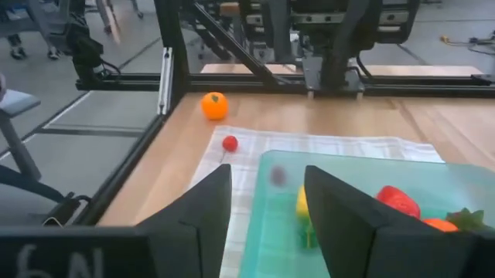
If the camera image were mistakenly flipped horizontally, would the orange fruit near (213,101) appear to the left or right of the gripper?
right

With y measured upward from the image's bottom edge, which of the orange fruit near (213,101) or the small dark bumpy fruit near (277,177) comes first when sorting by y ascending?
the small dark bumpy fruit

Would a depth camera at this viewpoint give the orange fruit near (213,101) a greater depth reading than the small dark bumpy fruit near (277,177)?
yes

